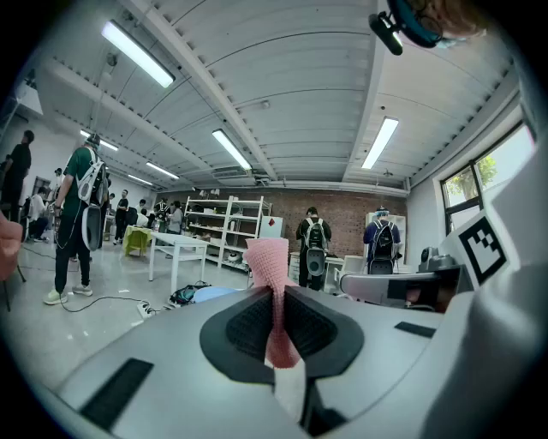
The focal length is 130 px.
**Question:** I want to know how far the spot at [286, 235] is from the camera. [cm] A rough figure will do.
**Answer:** 348 centimeters

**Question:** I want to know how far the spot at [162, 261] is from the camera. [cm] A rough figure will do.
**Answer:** 240 centimeters

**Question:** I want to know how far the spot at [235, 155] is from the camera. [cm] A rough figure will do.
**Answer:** 237 centimeters

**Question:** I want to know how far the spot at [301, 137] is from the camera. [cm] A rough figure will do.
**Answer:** 214 centimeters

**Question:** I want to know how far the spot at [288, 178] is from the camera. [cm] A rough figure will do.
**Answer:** 391 centimeters

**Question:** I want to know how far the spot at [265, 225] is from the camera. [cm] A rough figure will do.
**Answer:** 304 centimeters

